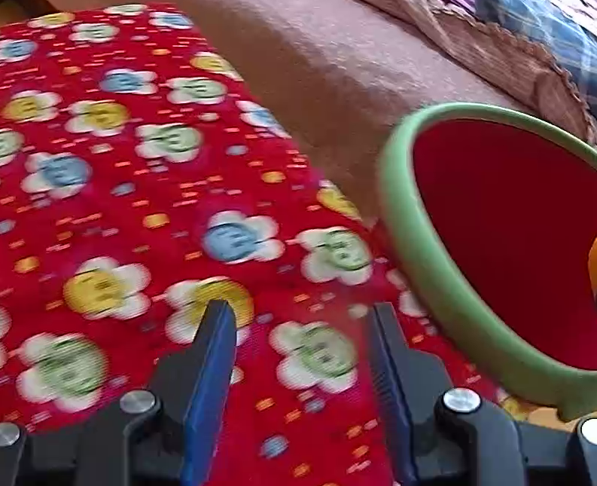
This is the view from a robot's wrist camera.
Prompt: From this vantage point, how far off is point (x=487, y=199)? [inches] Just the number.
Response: 15.8

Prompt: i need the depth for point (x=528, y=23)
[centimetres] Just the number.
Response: 57.0

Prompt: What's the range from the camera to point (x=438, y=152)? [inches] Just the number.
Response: 13.8

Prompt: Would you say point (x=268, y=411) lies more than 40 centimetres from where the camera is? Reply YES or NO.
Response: NO.

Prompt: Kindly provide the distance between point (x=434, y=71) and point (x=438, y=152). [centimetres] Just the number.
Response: 34.3

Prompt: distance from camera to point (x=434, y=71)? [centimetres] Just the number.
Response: 62.8

